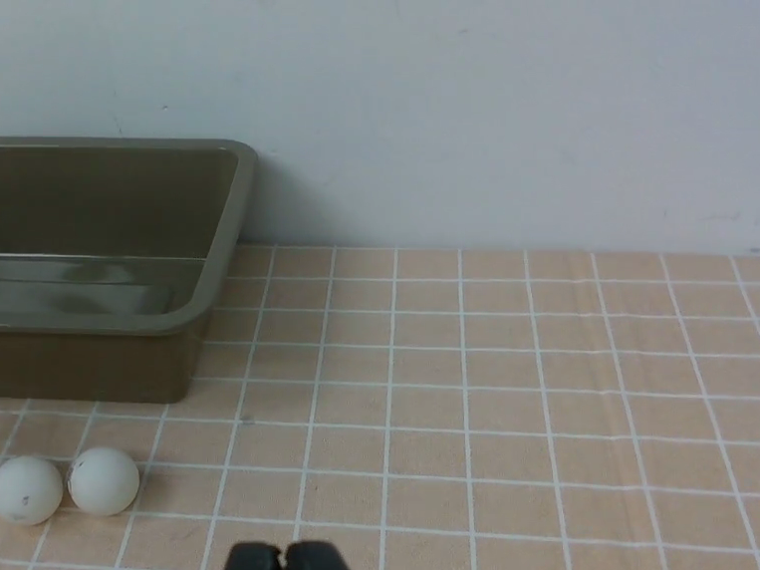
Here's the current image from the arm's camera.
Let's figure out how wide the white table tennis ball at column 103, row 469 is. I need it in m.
approximately 0.039m

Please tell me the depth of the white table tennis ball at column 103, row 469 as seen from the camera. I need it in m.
approximately 0.505m

